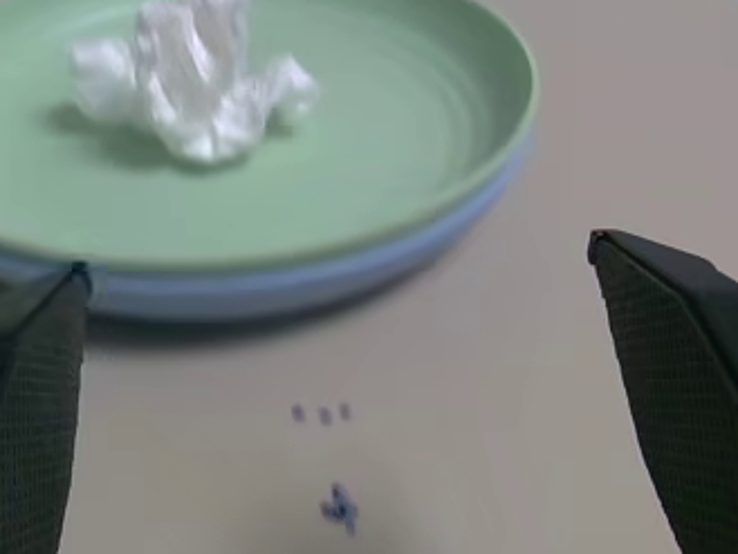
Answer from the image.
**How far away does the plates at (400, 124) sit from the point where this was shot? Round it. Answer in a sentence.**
The distance between the camera and the plates at (400, 124) comes out to 29 cm.

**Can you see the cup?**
No

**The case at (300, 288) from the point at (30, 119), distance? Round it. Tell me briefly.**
I can't find the case in this picture.

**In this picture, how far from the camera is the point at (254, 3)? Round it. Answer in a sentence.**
The distance from the camera to the point at (254, 3) is 34 cm.

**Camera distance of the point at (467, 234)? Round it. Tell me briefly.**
The point at (467, 234) is at a depth of 27 cm.

